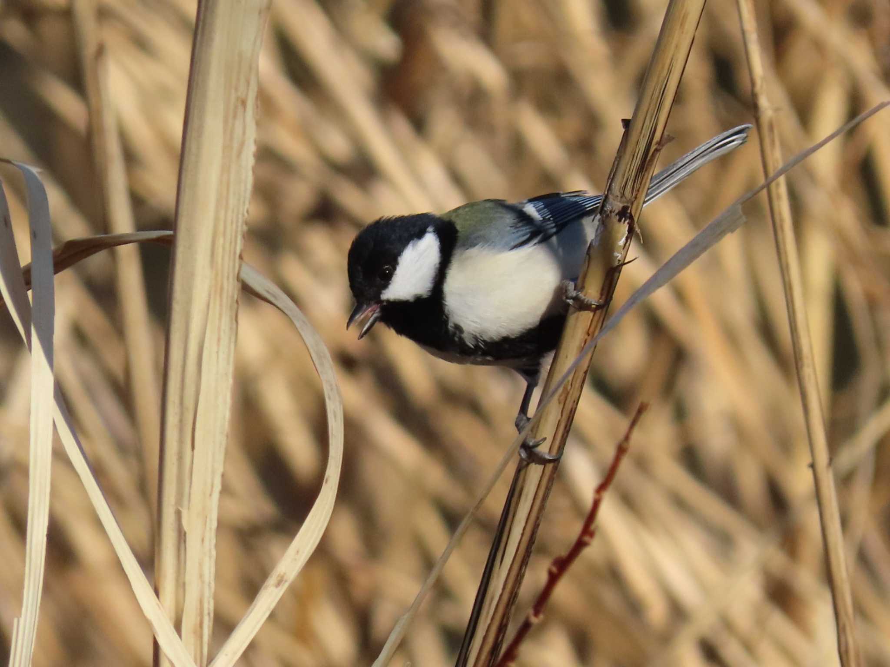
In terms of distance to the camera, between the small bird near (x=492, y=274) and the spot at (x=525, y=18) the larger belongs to the spot at (x=525, y=18).
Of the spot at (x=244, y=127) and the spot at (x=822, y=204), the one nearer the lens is the spot at (x=244, y=127).
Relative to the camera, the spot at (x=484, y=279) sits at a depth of 35.6 cm.
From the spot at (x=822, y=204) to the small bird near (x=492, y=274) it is 17.0 cm.
